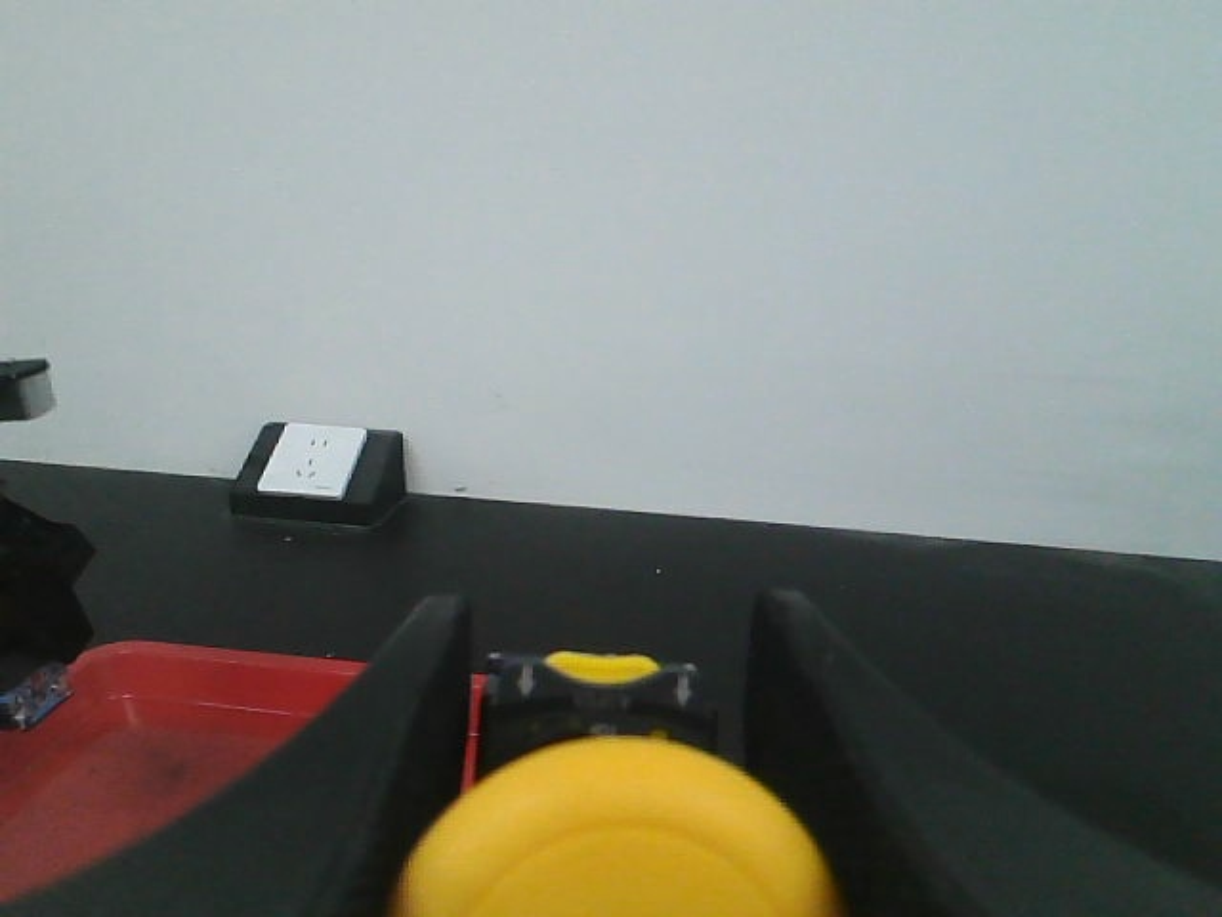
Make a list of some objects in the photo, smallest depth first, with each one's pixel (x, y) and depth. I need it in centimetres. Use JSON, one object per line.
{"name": "red plastic tray", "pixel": [147, 732], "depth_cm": 60.2}
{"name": "black power outlet box", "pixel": [377, 488], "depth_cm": 92.0}

